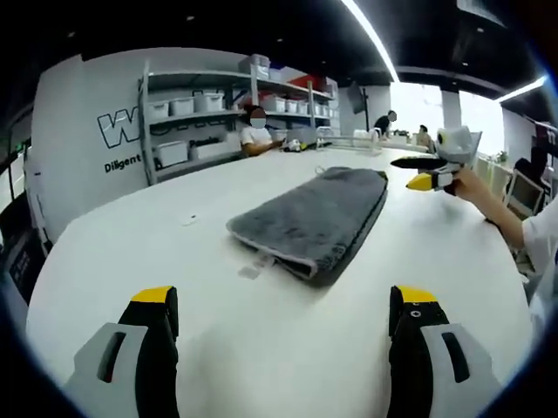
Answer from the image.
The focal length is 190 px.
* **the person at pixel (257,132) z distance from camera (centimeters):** 205
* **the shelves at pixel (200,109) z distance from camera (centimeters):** 185
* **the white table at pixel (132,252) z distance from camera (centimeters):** 23
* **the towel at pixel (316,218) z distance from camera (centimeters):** 26
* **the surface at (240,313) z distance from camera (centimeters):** 14
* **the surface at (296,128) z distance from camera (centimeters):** 394
